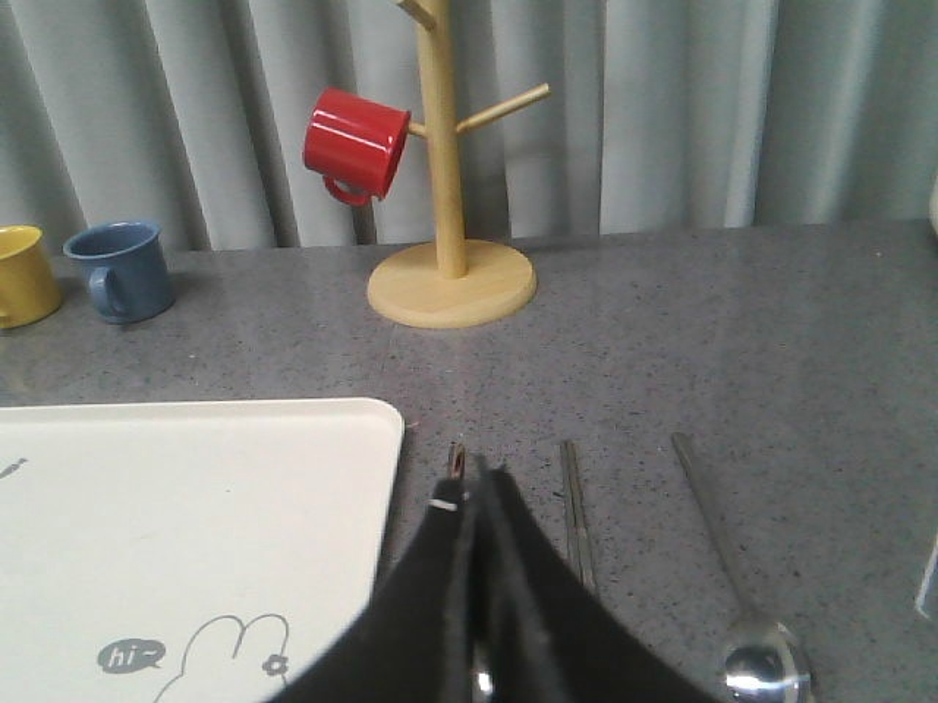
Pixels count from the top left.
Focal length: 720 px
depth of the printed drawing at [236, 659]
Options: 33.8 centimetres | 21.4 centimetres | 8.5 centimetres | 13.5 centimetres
33.8 centimetres
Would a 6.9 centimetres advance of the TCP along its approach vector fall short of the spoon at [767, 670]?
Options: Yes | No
Yes
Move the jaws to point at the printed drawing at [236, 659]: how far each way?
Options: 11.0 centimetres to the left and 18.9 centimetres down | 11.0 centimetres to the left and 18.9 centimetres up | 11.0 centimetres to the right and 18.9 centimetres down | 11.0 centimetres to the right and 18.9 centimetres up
11.0 centimetres to the left and 18.9 centimetres down
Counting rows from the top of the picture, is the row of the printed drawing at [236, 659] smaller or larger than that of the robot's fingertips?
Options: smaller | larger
larger
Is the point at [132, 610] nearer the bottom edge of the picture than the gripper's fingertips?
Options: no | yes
yes
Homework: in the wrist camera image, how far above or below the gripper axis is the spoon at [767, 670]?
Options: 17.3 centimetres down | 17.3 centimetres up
17.3 centimetres down
